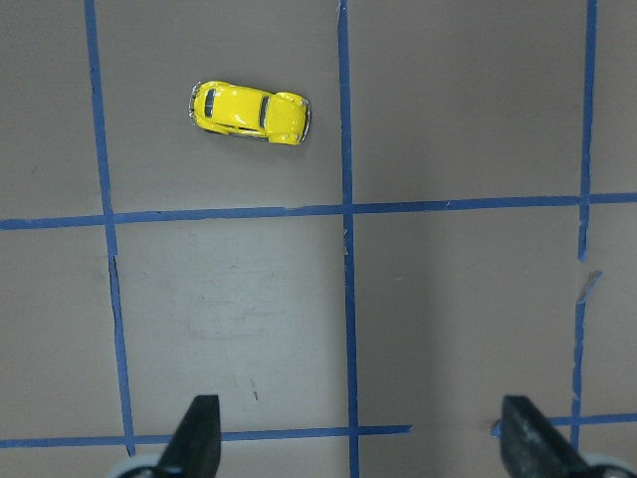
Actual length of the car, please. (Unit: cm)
11.5 cm.

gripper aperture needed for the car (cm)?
4.4 cm.

